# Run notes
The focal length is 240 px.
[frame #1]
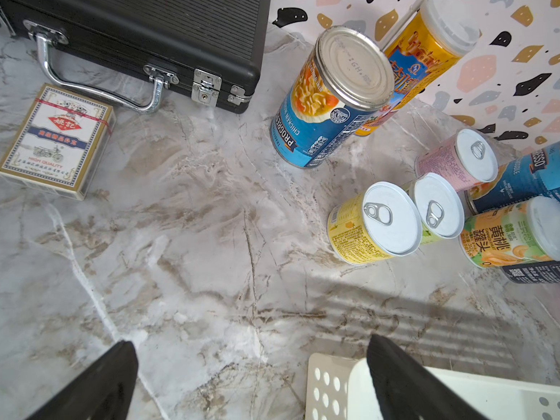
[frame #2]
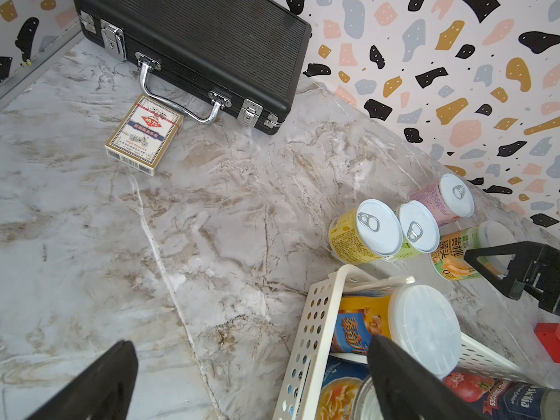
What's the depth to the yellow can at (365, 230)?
The depth is 12.3 in.
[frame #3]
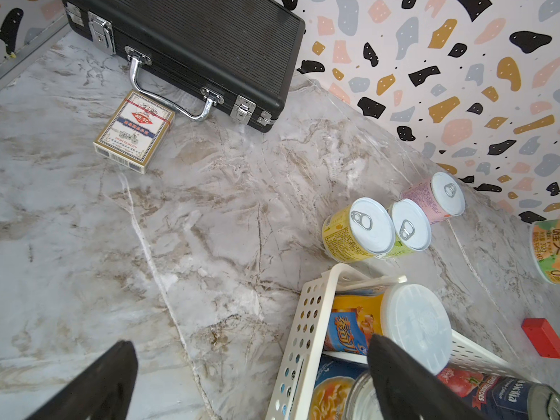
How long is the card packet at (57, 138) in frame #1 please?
I'd say 3.5 in.
